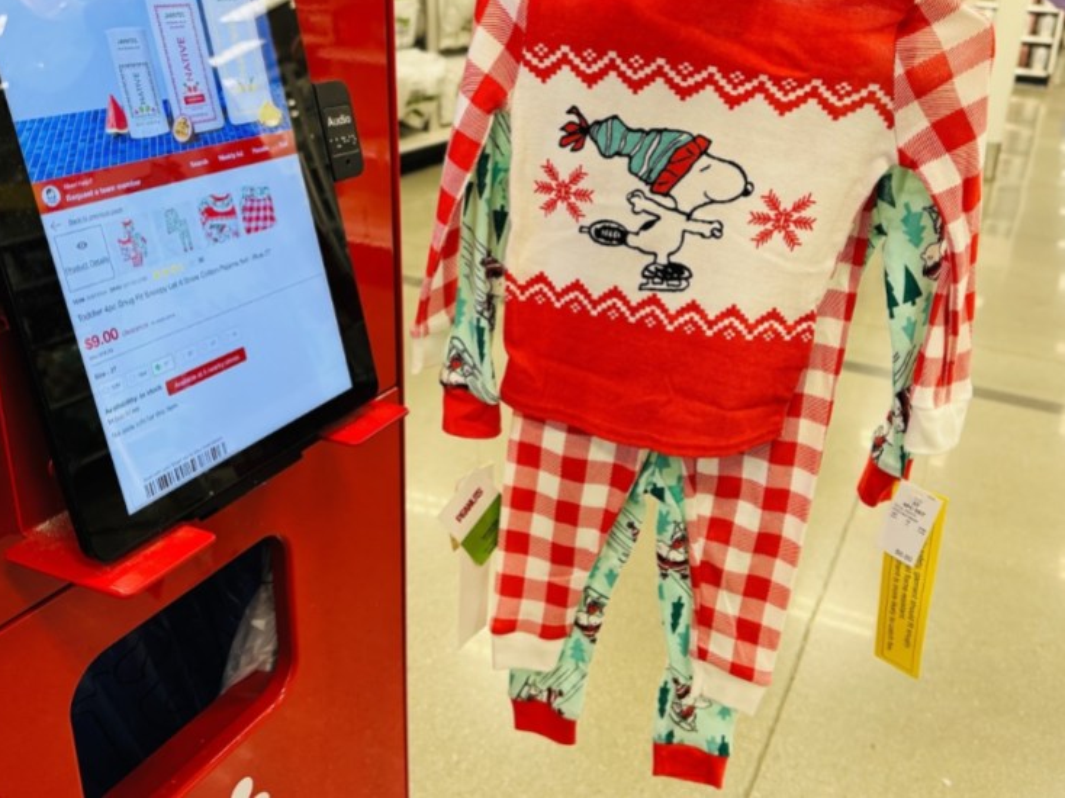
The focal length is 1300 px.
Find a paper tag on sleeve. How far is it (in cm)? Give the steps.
Position in the image: (909, 599)
Edge pixels: (893, 666), (933, 495)
Span in the image = √((933 − 893)² + (666 − 495)²) = 176 px
True span ≈ 12.4 cm
Distance from the camera = focal length × true span / span in the image = 1300 × 12.4 / 176 = 91.6 cm
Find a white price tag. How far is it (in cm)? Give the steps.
Position in the image: (909, 523)
Edge pixels: (897, 559), (919, 488)
Span in the image = √((919 − 897)² + (559 − 488)²) = 74 px
True span ≈ 5.0 cm
Distance from the camera = focal length × true span / span in the image = 1300 × 5.0 / 74 = 87.8 cm
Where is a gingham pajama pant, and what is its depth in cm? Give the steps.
Position in the image: (717, 521)
Edge pixels: (495, 643), (865, 256)
Span in the image = √((865 − 495)² + (643 − 256)²) = 535 px
True span ≈ 39.2 cm
Distance from the camera = focal length × true span / span in the image = 1300 × 39.2 / 535 = 95.3 cm
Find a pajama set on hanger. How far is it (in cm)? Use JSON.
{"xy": [698, 240], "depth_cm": 86.2}
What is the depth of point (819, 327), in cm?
90.3
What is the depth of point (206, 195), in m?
0.657
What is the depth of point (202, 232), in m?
0.654
